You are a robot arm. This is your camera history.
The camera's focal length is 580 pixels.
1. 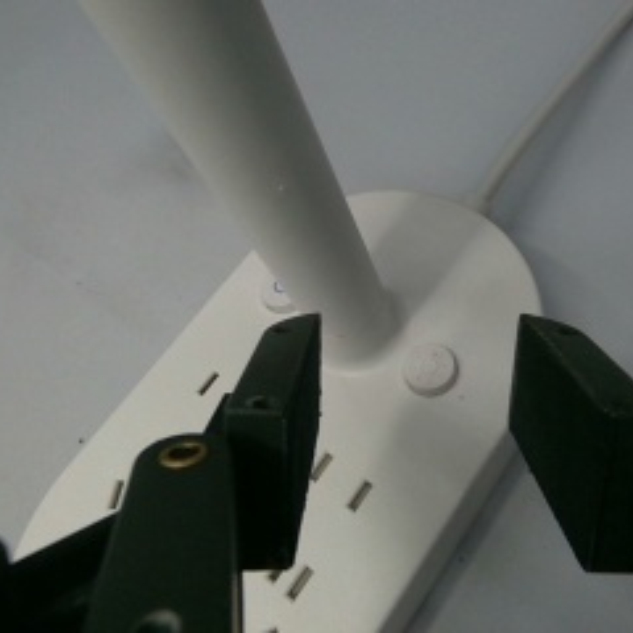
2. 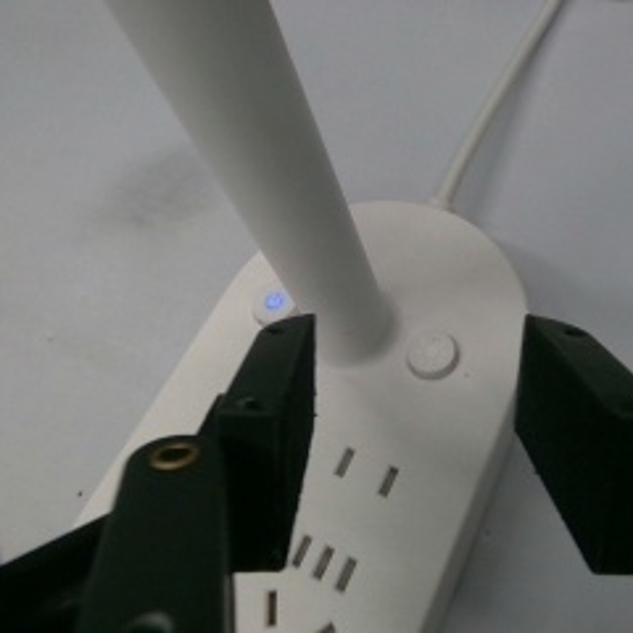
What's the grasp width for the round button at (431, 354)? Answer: A gripper closing on the round button at (431, 354) needs an opening of about 0.5 inches.
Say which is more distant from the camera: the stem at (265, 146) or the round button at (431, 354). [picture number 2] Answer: When the stem at (265, 146) and the round button at (431, 354) are compared by camera distance, the farther is the round button.
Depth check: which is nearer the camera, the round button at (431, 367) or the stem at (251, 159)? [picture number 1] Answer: Of the two, the round button at (431, 367) and the stem at (251, 159), the one nearest the camera is the stem.
